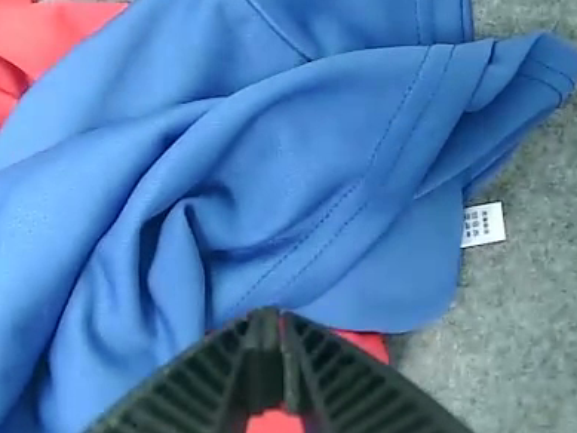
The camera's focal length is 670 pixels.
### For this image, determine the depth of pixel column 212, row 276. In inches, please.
Approx. 8.4 inches

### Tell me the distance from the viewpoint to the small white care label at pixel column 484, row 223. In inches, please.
Approx. 9.2 inches

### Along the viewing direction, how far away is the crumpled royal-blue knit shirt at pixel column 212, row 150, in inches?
Approx. 7.8 inches

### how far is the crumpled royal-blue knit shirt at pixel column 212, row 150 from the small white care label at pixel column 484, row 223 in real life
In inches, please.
Approx. 3.9 inches

